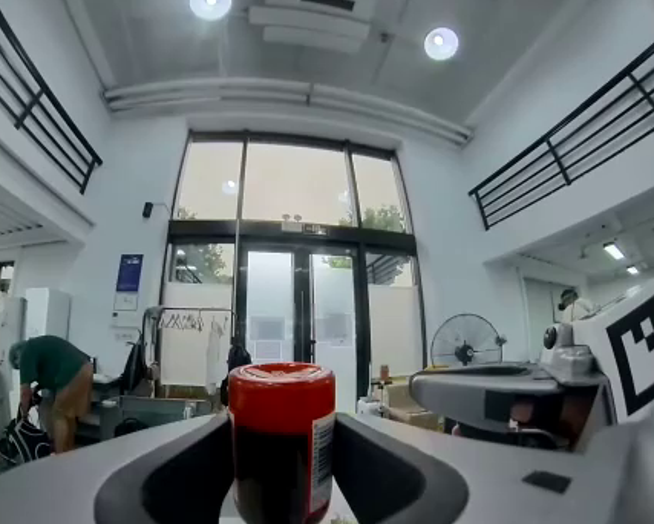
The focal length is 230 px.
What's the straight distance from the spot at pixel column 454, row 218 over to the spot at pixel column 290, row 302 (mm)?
~2958 millimeters
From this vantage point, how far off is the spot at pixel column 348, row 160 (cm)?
~386.3 centimeters
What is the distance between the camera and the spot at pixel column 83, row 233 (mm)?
~1884 millimeters
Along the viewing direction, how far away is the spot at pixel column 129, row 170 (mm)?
~2407 millimeters
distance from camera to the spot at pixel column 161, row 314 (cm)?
~198.4 centimeters
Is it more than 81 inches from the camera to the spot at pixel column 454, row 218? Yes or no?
yes
